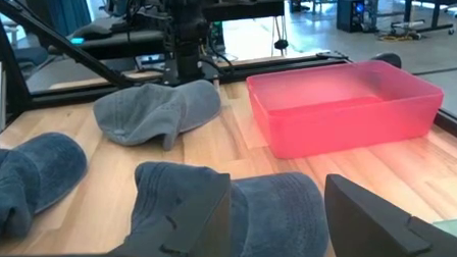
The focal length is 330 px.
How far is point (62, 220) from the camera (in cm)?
37.0
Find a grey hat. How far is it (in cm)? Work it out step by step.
Pixel: (149, 110)
Edge pixels: (96, 120), (219, 112)
Apparent size = √((219 − 96)² + (120 − 112)²) = 123 px
Actual size ≈ 20.0 cm
Depth = focal length × actual size ÷ apparent size = 330 × 20.0 ÷ 123 = 53.7 cm
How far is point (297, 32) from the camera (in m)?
4.454
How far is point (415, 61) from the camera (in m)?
3.185
